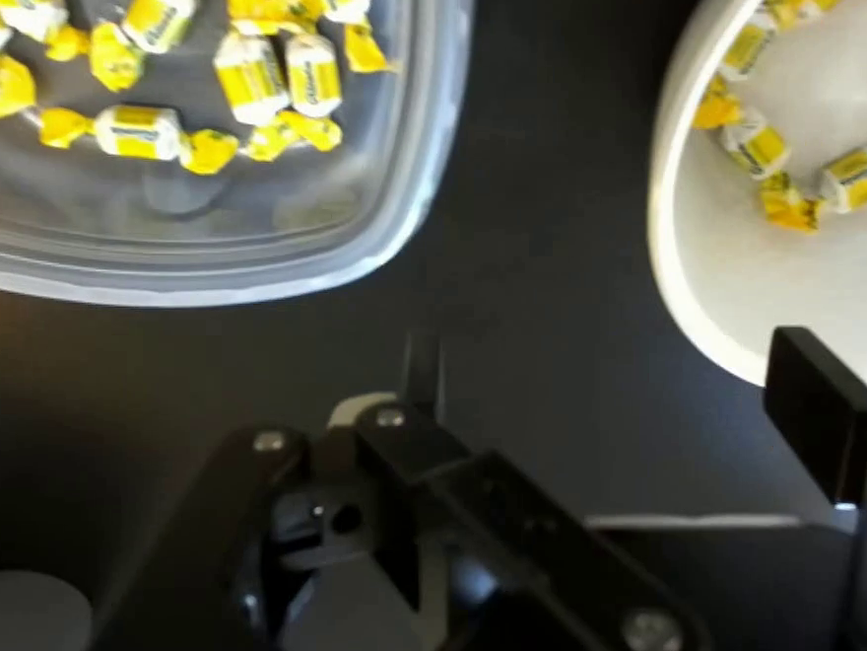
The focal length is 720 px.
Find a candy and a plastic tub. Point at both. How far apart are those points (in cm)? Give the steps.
Candy: pixel (756, 146), depth ≈ 24.5 cm
Plastic tub: pixel (77, 225), depth ≈ 22.8 cm
Difference across the image ≈ 22.2 cm
Depth difference = 24.5 − 22.8 = 1.7 cm
Total distance = √(difference across the image² + depth difference²) = √(22.2² + 1.7²) = 22.3 cm
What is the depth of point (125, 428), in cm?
32.0
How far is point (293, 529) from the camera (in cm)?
11.1
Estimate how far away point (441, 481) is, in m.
0.095
